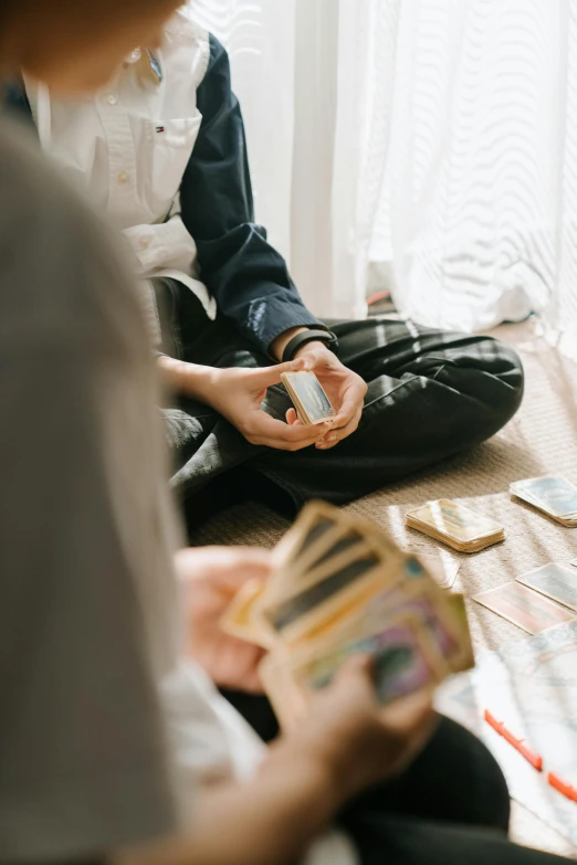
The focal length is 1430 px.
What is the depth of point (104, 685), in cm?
70.5
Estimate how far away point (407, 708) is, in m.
0.817
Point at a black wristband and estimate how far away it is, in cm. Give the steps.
Position in the image: (310, 338)
Edge pixels: (284, 349), (335, 336)
Size in pixels = √((335 - 284)² + (349 - 336)²) = 53 px
Real size ≈ 5.4 cm
Distance = focal length × real size / size in pixels = 1430 × 5.4 / 53 = 145.7 cm
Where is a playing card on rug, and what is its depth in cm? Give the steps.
Position in the image: (524, 608)
Edge pixels: (475, 595), (574, 618)
Size in pixels = √((574 - 475)² + (618 - 595)²) = 102 px
Real size ≈ 9.1 cm
Distance = focal length × real size / size in pixels = 1430 × 9.1 / 102 = 127.6 cm
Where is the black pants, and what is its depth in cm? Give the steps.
Position in the image: (388, 436)
Edge pixels: (169, 426), (521, 390)
Size in pixels = √((521 - 169)² + (426 - 390)²) = 354 px
Real size ≈ 37.0 cm
Distance = focal length × real size / size in pixels = 1430 × 37.0 / 354 = 149.5 cm
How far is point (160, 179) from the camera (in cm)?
147.3
